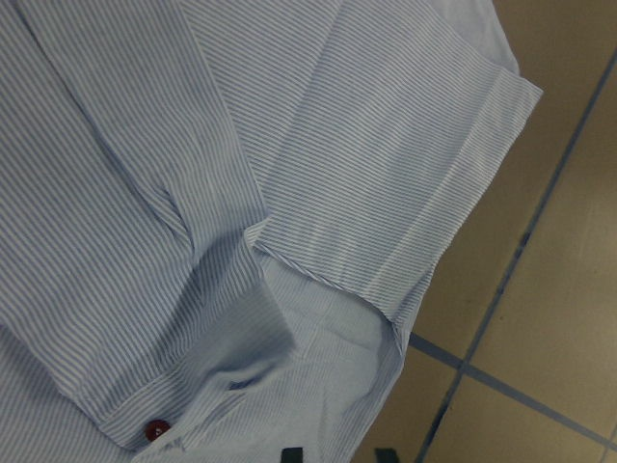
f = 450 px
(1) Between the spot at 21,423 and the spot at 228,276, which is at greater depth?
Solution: The spot at 228,276
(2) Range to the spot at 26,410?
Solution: 21.2 cm
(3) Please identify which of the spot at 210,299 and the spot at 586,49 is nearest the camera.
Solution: The spot at 210,299
